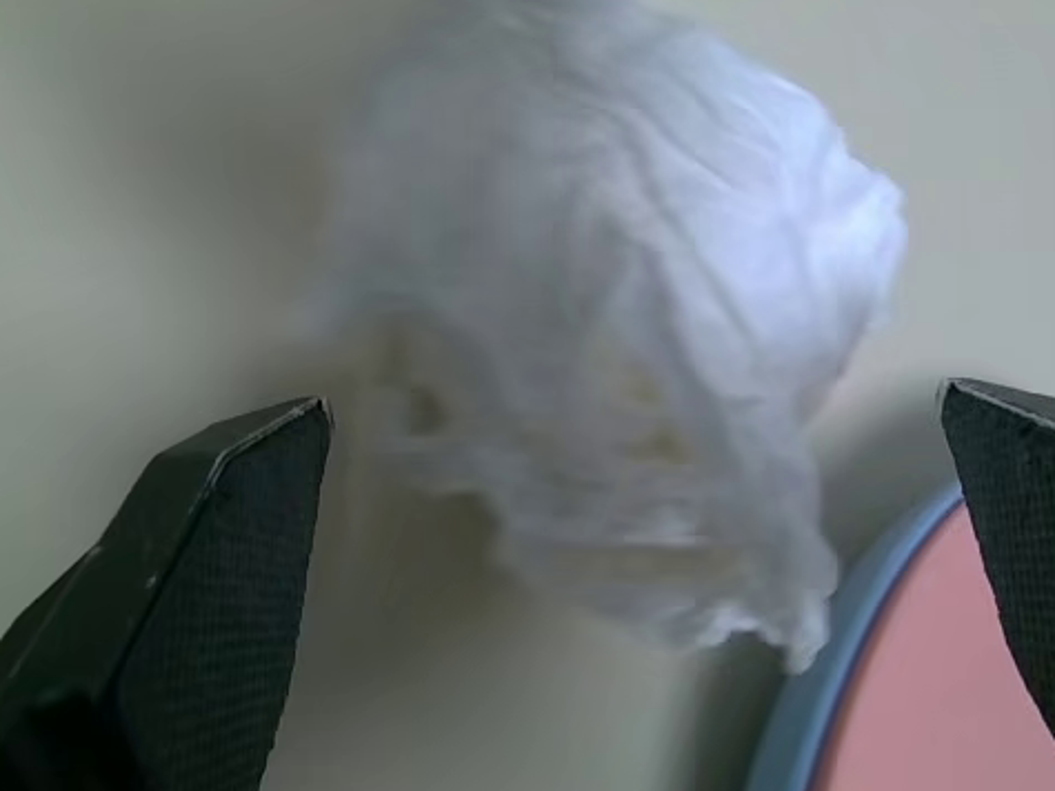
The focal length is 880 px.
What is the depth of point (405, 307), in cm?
9.3
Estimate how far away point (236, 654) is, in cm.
7.2
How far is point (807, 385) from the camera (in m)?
0.096
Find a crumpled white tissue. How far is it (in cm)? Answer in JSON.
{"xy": [611, 383], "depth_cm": 8.6}
